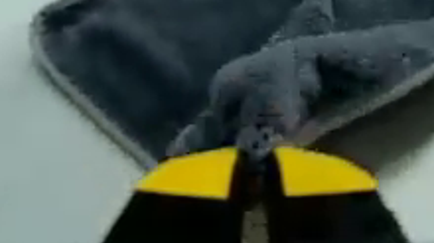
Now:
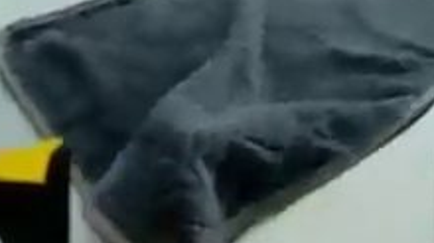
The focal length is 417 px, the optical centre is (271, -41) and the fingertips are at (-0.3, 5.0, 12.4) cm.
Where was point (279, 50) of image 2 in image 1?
out of view
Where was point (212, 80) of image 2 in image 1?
[286, 38]
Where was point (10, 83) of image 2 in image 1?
[59, 81]
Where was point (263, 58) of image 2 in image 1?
[334, 3]
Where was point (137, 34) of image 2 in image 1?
out of view
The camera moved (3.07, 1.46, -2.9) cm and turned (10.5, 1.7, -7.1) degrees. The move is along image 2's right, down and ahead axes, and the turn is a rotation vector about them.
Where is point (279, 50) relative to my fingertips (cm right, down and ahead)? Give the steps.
Same point in image 1: out of view, so can't triangulate
Estimated depth ≈ 30.2 cm
Right of the camera = (x - centre x) * depth / focal length = (279 - 271) * 30.2 / 417 = 0.6 cm
Down from the camera = (y - centre y) * depth / focal length = (50 - (-41)) * 30.2 / 417 = 6.6 cm
From the fingertips = (right, down, depth) - fingertips = (0.6, 6.6, 30.2) - (-0.3, 5.0, 12.4) = (0.9, 1.6, 17.8) cm
If I closed now, would that point be between the fingertips? no
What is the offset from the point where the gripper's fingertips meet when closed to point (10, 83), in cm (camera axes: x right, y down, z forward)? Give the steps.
Same point in image 1: (59, 81)
Lens distortion: too large to triangulate
Estimated depth ≈ 25.0 cm
Right of the camera ≈ -19.0 cm
Down from the camera ≈ 9.0 cm
From the fingertips = (right, down, depth) - fingertips = (-19.0, 9.0, 25.0) - (-0.3, 5.0, 12.4) = (-18.7, 4.0, 12.6) cm
If I closed now, would that point be between the fingertips? no
